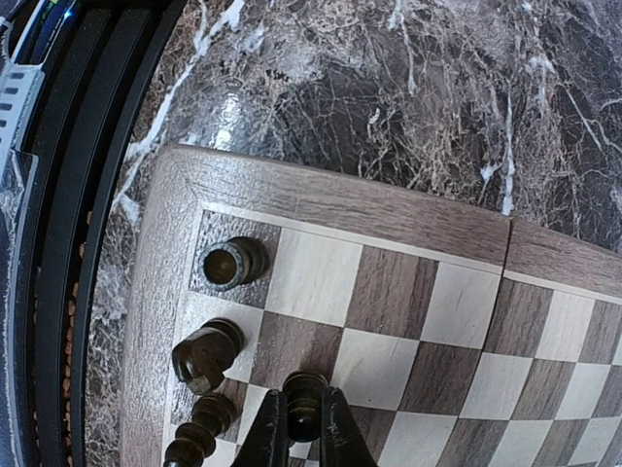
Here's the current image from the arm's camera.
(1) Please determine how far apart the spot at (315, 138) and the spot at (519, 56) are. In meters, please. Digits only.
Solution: 0.131
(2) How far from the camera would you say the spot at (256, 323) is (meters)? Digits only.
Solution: 0.118
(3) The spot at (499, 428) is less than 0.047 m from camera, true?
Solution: no
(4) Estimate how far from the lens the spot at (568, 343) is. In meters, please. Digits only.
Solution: 0.112
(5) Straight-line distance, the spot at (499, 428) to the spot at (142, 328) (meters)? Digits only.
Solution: 0.160
